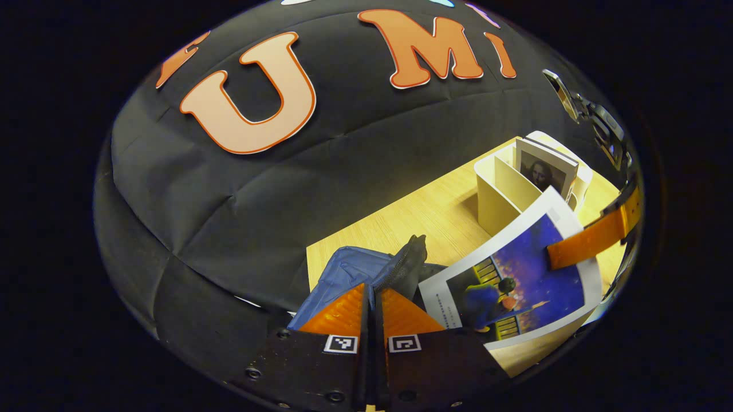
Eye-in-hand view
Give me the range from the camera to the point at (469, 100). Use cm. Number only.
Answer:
42.4
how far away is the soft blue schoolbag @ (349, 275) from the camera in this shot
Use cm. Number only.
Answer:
37.0
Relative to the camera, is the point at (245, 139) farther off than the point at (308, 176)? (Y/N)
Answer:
N
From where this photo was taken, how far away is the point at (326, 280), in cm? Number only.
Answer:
38.5
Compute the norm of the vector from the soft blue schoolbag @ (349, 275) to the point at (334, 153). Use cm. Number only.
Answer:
33.8
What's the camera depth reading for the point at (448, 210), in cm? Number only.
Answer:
52.9
